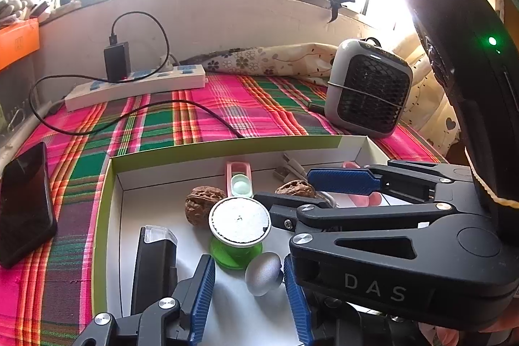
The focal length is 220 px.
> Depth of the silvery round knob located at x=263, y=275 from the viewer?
10.8 cm
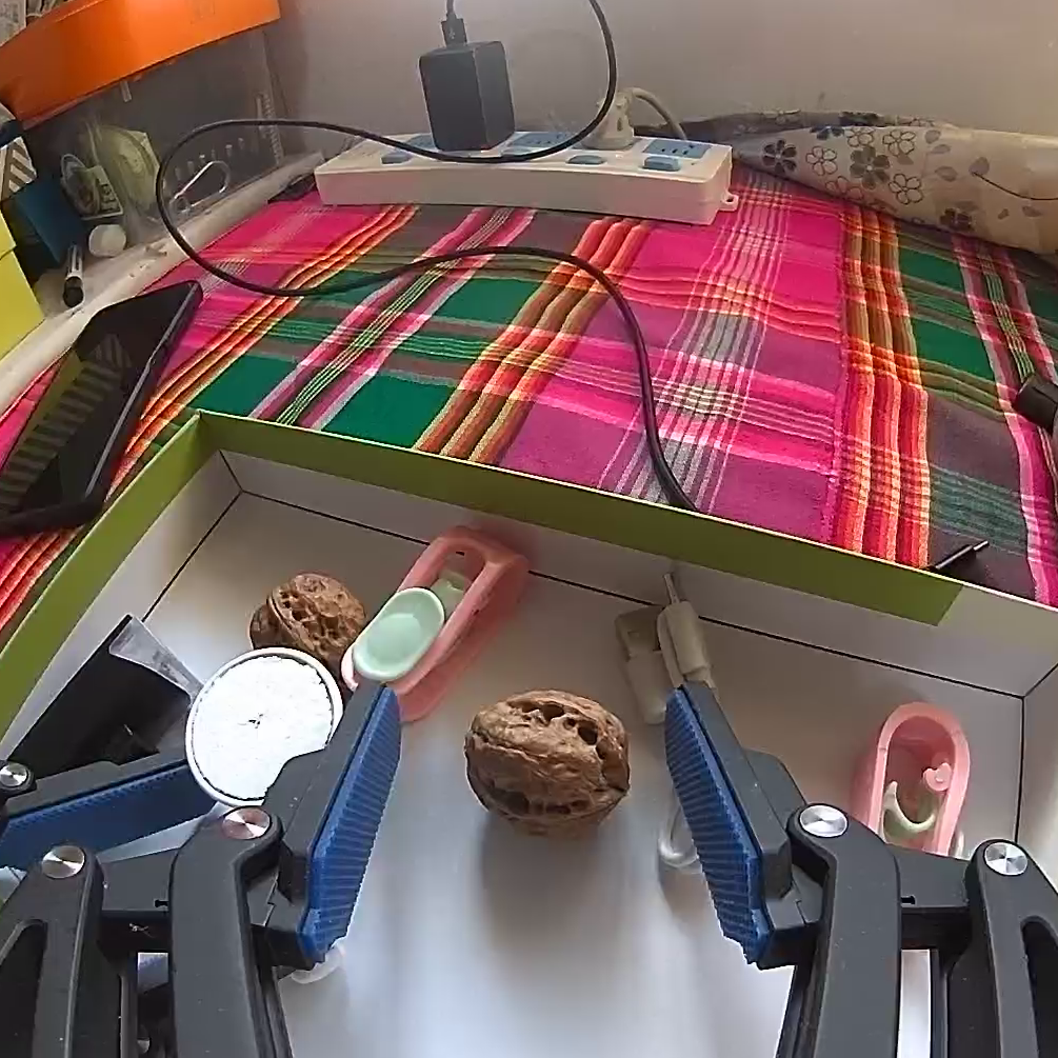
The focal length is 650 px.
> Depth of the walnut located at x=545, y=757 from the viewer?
10.7 cm
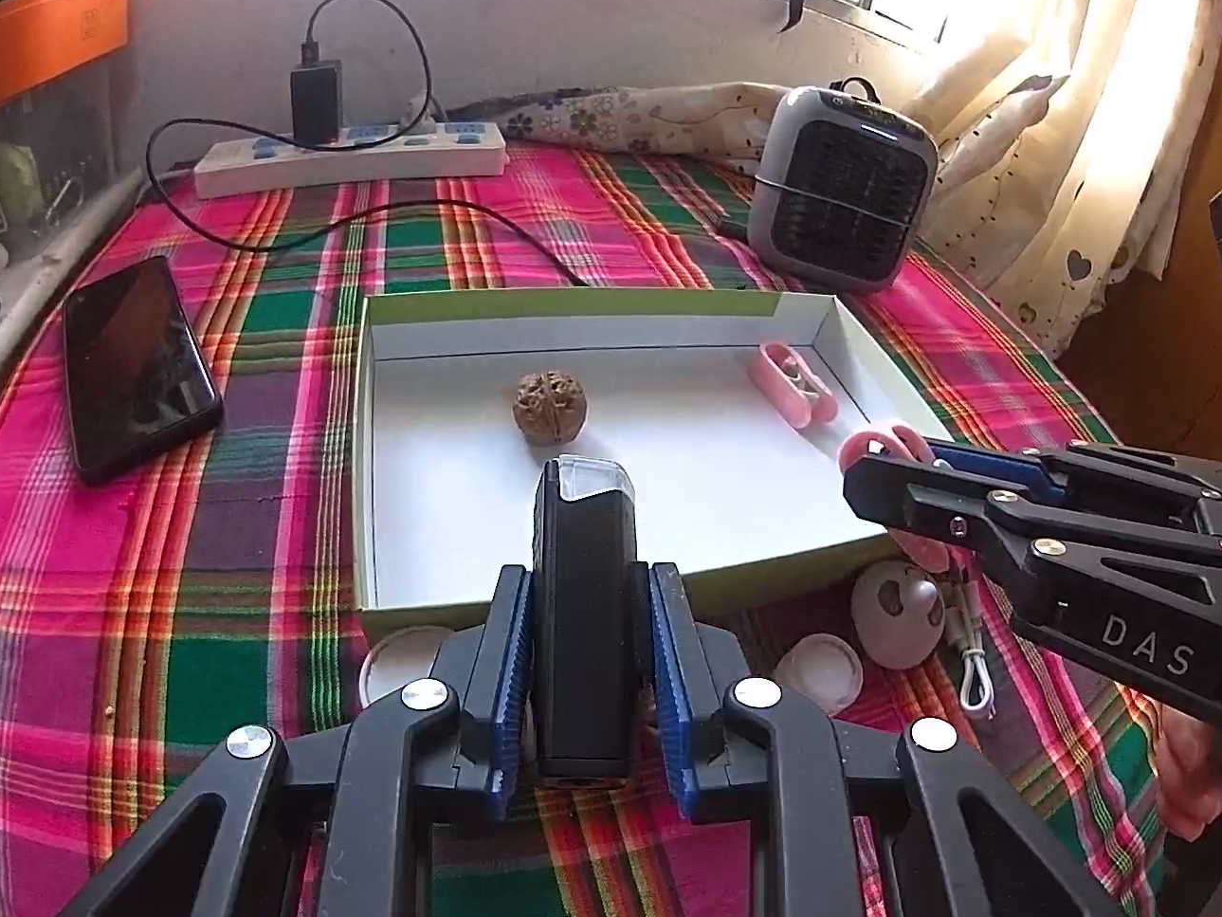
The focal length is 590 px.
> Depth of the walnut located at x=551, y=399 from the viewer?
21.7 cm
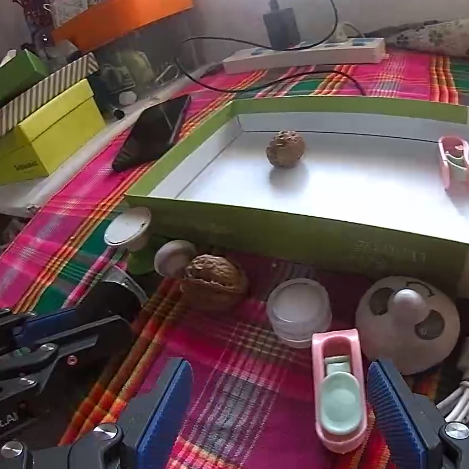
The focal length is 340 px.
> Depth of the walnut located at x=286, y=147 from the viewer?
22.5 cm
